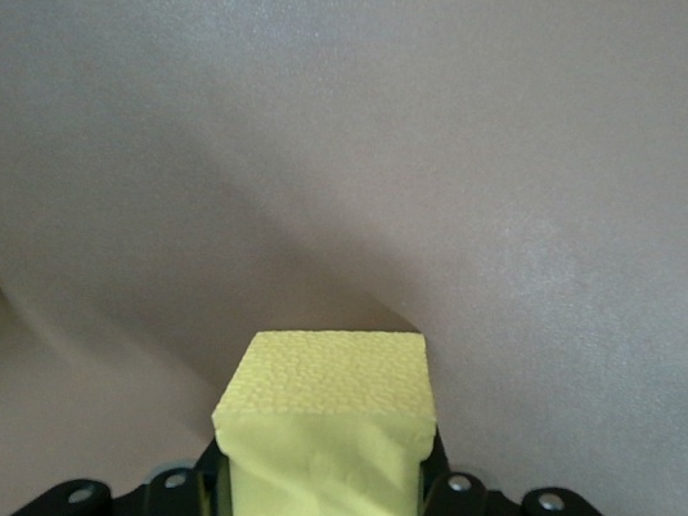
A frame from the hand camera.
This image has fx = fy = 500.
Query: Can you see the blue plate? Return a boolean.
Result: false
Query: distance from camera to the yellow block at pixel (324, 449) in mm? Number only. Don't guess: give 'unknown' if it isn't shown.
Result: 123
